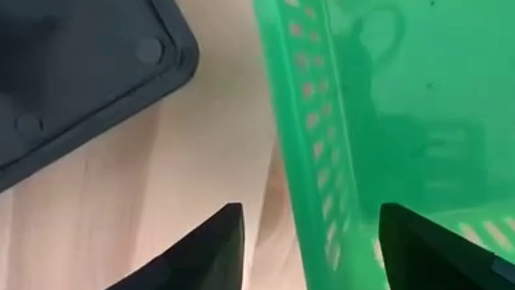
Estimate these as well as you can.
The gap between the jaw tips and the green basket at (478, 33) is about 8.0 centimeters.
From the fingertips, the distance to the black basket at (31, 42) comes to 11.8 centimeters.
